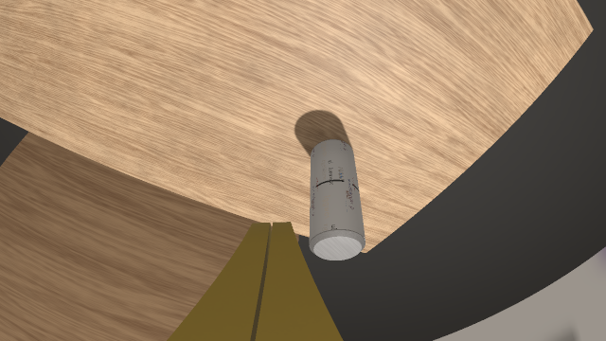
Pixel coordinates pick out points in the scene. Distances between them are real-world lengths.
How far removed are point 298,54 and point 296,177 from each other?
0.564 ft

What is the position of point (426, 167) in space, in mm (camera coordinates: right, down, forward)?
(166, -4, 371)

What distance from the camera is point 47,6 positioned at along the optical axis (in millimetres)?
207

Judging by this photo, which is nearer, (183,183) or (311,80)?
(311,80)

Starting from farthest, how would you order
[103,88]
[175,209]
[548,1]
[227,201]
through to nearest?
[175,209] → [227,201] → [103,88] → [548,1]

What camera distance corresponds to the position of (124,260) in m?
0.596

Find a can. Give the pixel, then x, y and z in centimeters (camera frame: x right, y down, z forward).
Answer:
(334, 203), at (3.0, 3.0, 27.1)

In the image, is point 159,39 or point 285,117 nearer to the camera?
point 159,39

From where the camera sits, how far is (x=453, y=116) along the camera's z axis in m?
0.312

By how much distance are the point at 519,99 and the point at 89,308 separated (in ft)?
2.823

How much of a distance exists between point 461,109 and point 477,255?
235.8 cm

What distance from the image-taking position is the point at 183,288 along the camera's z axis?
2.064ft

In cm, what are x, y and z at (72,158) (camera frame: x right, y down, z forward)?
(-67.5, -3.5, 67.2)

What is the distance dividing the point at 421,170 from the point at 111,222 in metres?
0.717

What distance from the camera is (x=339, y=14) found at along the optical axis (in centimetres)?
24.1

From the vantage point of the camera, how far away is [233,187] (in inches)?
16.07

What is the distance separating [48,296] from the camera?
0.435m

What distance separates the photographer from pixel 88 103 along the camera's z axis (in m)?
0.307
